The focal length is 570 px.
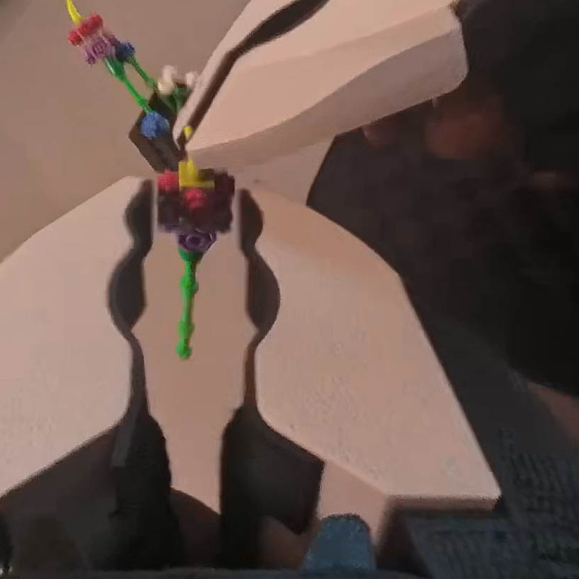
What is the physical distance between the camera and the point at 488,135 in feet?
0.404

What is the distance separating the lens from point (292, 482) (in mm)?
73

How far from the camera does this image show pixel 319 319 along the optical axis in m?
0.090

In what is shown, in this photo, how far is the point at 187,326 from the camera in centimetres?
16.6

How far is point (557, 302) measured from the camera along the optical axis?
0.199m

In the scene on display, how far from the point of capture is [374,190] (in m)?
0.231

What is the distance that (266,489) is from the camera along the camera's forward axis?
80mm
